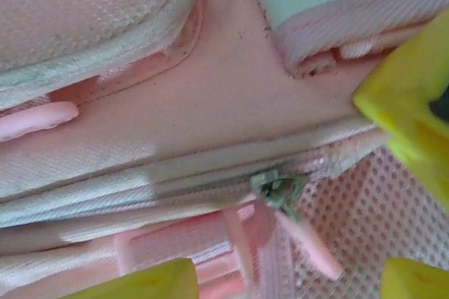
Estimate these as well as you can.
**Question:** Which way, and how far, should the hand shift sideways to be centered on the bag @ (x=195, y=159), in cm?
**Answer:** Left 2.3 centimetres

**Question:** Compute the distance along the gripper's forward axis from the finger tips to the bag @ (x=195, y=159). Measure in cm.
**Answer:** 1.8 centimetres

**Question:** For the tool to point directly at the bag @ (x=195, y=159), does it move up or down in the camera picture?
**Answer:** Up

